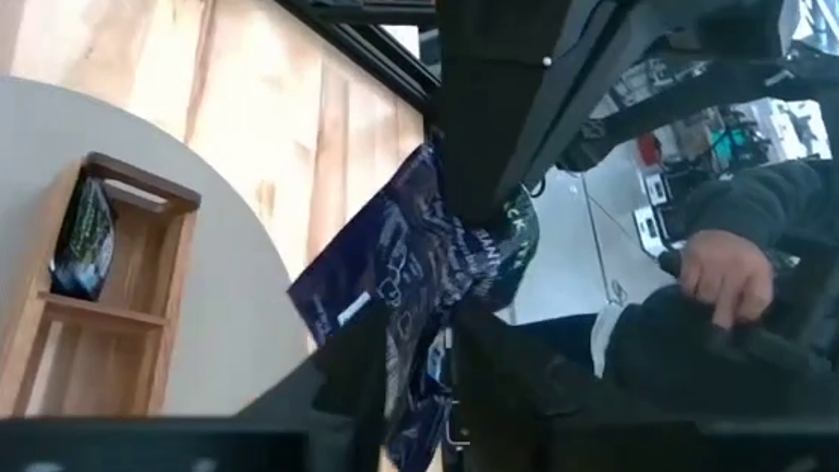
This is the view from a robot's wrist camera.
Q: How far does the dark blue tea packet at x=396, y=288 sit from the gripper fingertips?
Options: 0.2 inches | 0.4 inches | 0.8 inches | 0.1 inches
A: 0.8 inches
